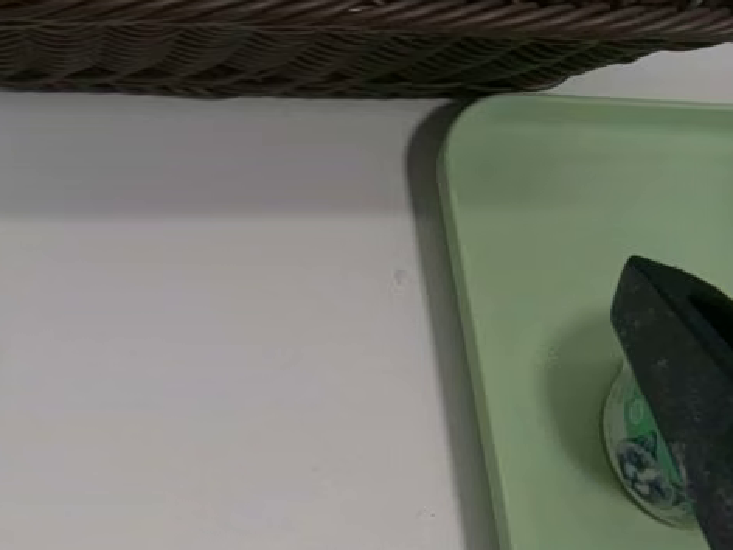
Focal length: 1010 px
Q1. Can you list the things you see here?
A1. Woven basket, tray, round container, dark gripper finger, white surface

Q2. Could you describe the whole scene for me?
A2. A light green tray sits on a plain white surface, with a dark brown woven basket along the top of the view. On the tray is a small round item with a green and dark printed design, partly hidden behind a black gripper finger.

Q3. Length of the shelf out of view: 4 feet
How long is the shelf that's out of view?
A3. The shelf out of view is 4 feet long.

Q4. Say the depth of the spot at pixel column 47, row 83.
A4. 32.8 centimetres

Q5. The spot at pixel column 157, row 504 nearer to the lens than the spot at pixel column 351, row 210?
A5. yes

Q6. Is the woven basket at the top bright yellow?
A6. No, it's dark brown.

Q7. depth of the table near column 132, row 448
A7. 29.9 centimetres

